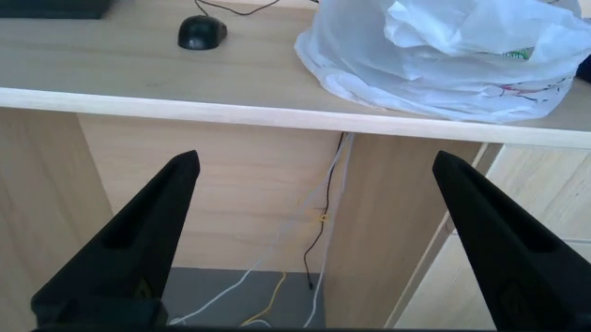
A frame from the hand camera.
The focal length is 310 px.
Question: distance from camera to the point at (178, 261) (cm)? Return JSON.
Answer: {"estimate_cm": 116.4}

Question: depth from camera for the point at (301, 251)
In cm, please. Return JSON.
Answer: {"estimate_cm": 109.7}

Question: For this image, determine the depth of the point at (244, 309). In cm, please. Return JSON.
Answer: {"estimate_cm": 105.3}

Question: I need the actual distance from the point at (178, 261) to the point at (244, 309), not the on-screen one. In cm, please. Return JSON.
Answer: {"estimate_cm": 32.4}

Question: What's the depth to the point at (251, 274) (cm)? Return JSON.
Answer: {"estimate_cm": 113.1}

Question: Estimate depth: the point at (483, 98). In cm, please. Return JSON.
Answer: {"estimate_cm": 26.3}

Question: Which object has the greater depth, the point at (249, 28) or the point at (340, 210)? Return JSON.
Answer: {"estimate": "point at (340, 210)"}

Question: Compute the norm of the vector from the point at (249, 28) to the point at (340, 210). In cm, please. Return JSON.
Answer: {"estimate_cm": 57.5}

